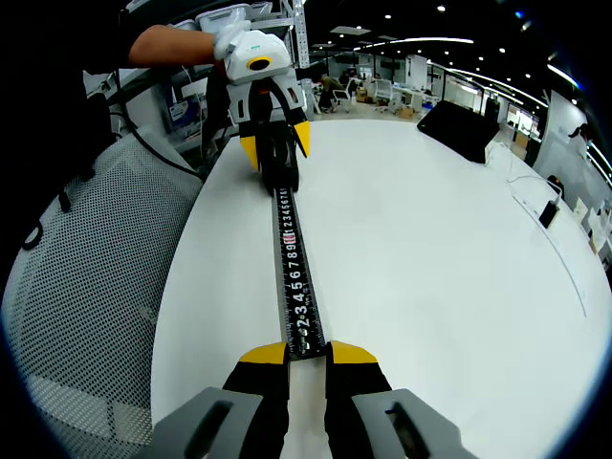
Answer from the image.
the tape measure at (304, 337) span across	2.3 cm
